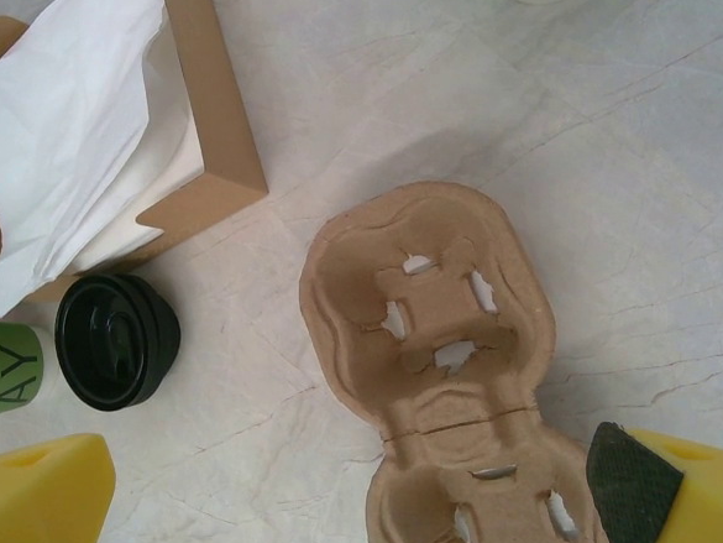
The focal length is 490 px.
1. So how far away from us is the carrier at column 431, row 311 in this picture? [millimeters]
258mm.
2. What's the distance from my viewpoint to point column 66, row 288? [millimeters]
335mm.
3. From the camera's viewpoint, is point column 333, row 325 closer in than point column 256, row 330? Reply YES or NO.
YES.
